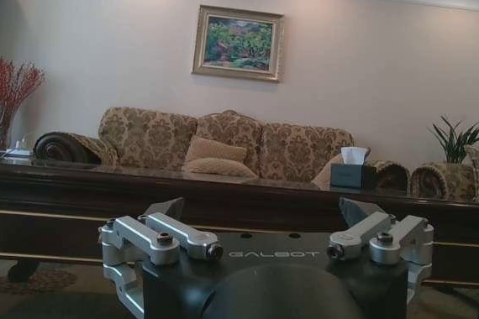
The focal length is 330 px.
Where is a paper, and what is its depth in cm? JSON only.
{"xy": [354, 155], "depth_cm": 121.3}
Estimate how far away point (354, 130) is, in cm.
302.3
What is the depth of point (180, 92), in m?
2.96
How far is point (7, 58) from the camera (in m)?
2.88
